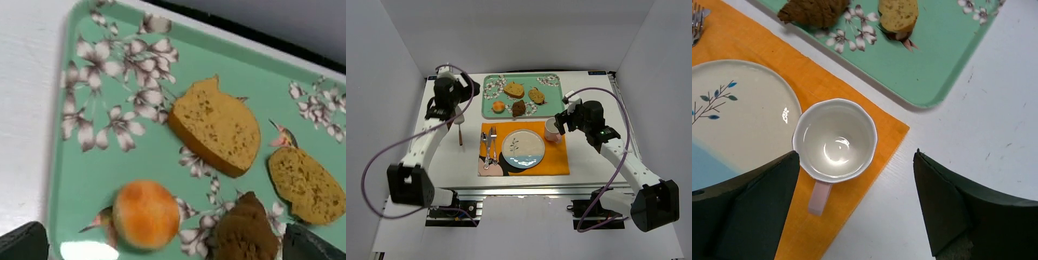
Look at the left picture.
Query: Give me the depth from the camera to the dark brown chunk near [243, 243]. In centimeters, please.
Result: 41.5 cm
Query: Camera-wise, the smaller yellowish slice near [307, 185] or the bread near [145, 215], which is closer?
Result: The bread
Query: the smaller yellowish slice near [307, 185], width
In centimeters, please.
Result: 6.1 cm
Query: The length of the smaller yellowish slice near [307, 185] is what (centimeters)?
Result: 11.0 cm
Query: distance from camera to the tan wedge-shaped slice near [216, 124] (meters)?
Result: 0.470 m
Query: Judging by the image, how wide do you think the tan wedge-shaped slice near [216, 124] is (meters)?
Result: 0.108 m
